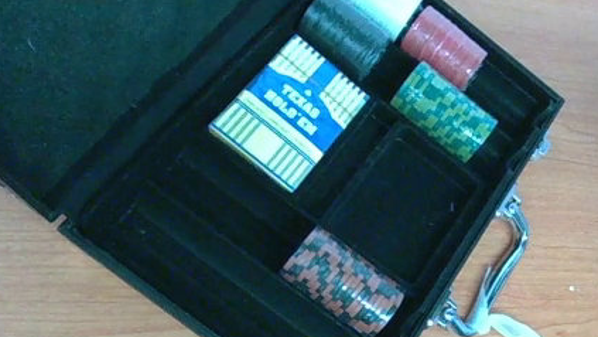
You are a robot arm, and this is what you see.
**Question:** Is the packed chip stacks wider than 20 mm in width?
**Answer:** Yep.

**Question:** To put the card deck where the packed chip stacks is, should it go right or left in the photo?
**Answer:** right

